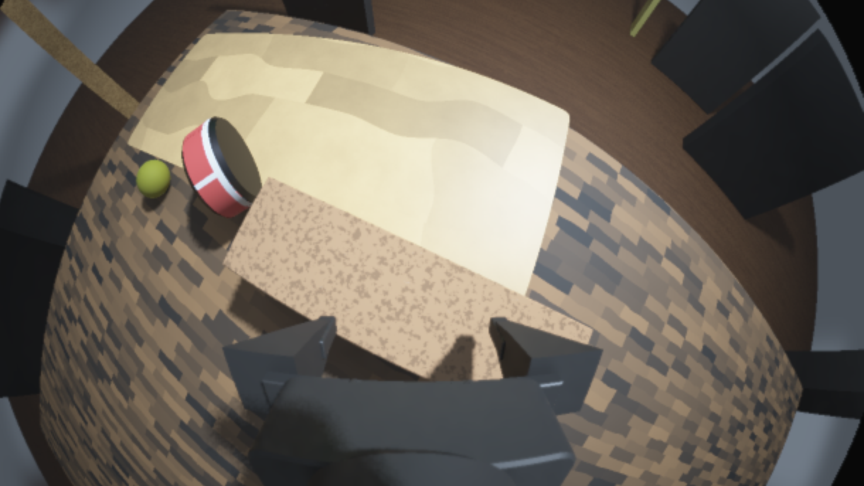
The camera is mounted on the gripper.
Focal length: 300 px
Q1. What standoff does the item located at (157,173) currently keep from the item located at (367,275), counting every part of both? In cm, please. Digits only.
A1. 17.1

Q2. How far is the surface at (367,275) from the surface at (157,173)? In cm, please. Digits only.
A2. 26.8

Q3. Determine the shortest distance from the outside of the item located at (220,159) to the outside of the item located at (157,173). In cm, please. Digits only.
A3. 7.4

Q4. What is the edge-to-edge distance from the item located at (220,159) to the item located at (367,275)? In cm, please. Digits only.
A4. 3.1

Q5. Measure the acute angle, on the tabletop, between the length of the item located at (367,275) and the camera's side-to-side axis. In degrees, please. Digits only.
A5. 25

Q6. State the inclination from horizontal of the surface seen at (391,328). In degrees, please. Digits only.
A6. 0

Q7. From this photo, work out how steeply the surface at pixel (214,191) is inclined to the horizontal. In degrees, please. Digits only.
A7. 58

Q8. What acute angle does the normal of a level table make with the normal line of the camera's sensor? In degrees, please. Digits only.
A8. 13

